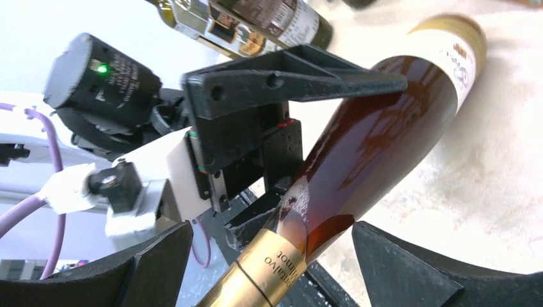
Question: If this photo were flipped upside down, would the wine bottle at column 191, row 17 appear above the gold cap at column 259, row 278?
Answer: no

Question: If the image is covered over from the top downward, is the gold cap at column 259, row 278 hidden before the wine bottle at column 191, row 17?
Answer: no

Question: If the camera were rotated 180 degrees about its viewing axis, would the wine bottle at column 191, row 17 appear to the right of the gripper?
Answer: yes

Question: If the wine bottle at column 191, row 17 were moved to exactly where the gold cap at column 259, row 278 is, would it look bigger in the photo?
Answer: yes

